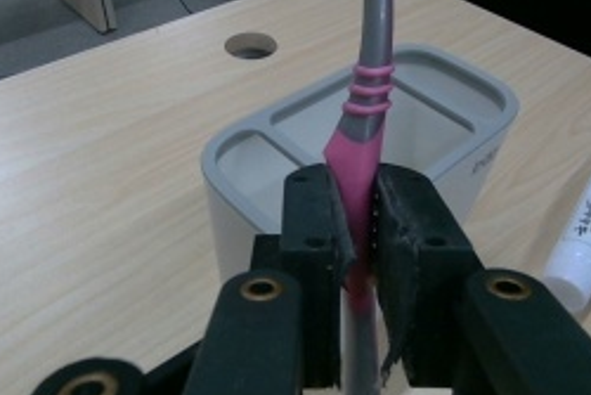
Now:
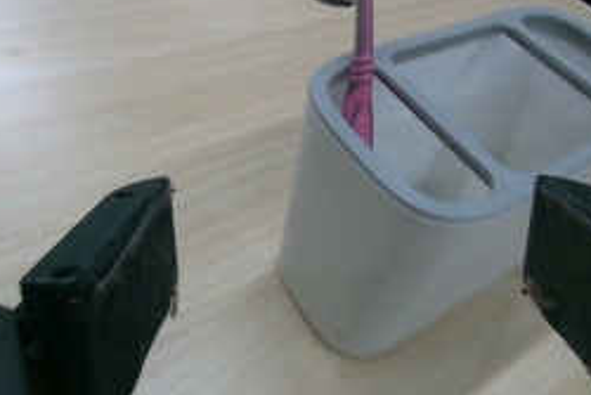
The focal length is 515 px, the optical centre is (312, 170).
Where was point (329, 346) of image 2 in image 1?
hidden
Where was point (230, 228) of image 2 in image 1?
[179, 283]
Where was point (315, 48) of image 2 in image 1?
[239, 102]
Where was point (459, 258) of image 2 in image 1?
hidden
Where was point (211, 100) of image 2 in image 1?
[149, 170]
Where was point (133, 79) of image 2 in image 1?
[76, 165]
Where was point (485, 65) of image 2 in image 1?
hidden
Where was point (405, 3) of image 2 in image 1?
[318, 43]
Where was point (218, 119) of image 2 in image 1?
[158, 186]
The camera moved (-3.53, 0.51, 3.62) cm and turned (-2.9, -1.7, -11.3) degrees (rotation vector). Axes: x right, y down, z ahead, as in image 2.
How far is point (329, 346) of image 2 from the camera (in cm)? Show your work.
Match in image 1: hidden, so can't triangulate
Depth by eye ≈ 23.1 cm
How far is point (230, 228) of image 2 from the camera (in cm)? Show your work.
Match in image 1: (179, 283)
Lens distortion: small
Corrected for the turn = (179, 283) rotated by (2.9, 1.7, 11.3) degrees = (179, 229)
Disparity in x = 179 - 230 = -51 px
Pixels from centre = 179 - 312 = -133 px
Depth = (focal length × move right - pixels from centre × move ahead) / disparity = (515 × (-3.53) - (-133) × 3.62) / (-51) = (-1817.95 - (-481.46)) / (-51) = -1336.49 / (-51) = 26.2 cm
